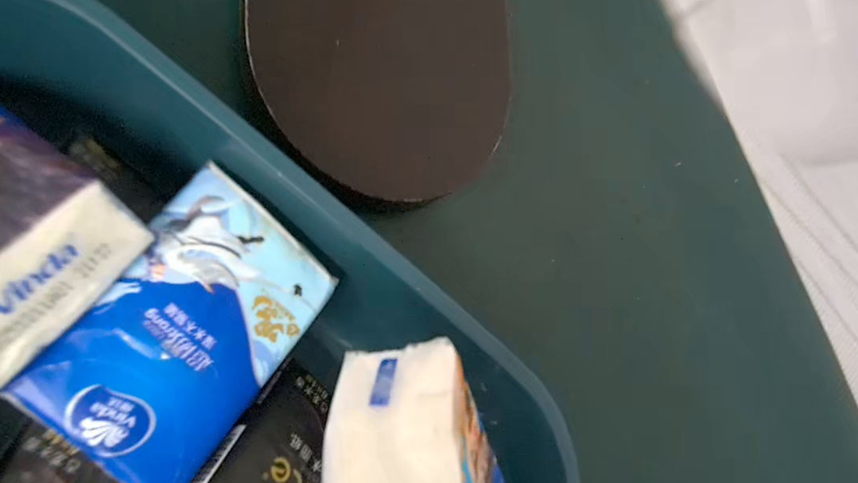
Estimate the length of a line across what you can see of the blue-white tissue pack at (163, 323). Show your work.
Physical size: about 4.5 cm
Endpoints: (114, 283), (255, 396)
Size in pixels = sqrt((255 - 114)^2 + (396 - 283)^2) = 181 px
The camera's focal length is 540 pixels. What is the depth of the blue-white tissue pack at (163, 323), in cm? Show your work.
Distance = focal length * physical size / size in pixels = 540 * 4.5 / 181 = 13.4 cm
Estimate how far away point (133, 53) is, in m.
0.141
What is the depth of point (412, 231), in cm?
24.2
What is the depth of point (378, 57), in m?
0.228
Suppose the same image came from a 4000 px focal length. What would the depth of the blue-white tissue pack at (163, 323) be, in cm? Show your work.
Distance = focal length * physical size / size in pixels = 4000 * 4.5 / 181 = 99.4 cm
